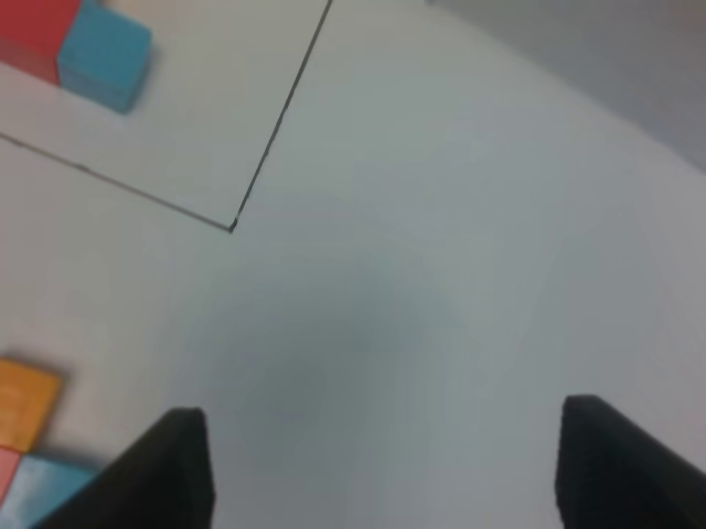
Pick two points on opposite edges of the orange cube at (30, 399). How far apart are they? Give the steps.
True size ≈ 4.2 cm
Edges: (30, 367), (30, 449)
Size in pixels = 449 − 367 = 82 px
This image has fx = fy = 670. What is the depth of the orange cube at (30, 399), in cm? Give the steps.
Depth = focal length × true size ÷ size in pixels = 670 × 4.2 ÷ 82 = 34.3 cm
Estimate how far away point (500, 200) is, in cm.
51.5
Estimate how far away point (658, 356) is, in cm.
53.5
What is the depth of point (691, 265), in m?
0.566
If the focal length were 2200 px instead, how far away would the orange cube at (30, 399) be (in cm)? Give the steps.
Depth = focal length × true size ÷ size in pixels = 2200 × 4.2 ÷ 82 = 112.7 cm
